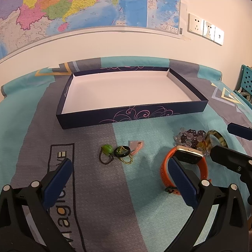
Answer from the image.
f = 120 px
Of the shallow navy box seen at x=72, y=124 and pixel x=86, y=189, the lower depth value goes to pixel x=86, y=189.
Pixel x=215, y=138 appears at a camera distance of 0.179 metres.
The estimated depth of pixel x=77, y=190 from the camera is 0.116 metres.
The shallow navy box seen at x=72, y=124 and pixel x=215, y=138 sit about 0.258 metres from each other.
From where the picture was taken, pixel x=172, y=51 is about 0.376 metres away.
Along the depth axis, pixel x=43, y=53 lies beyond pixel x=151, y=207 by 0.169 metres.
